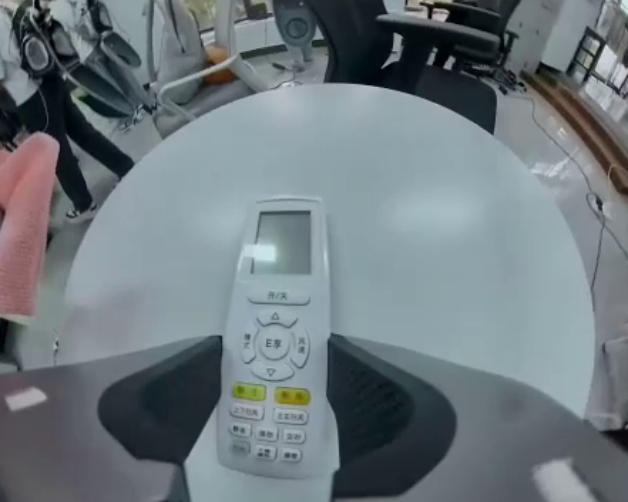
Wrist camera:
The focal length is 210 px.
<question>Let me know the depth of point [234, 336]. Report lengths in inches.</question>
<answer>approximately 4.2 inches</answer>
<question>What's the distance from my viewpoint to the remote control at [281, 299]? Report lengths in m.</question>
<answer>approximately 0.114 meters</answer>
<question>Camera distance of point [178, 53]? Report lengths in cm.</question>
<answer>approximately 45.0 centimeters</answer>
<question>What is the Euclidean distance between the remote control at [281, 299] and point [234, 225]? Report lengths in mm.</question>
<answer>approximately 70 millimeters</answer>
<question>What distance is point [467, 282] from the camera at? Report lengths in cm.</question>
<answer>approximately 12.5 centimeters</answer>
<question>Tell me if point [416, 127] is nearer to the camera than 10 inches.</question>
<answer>yes</answer>
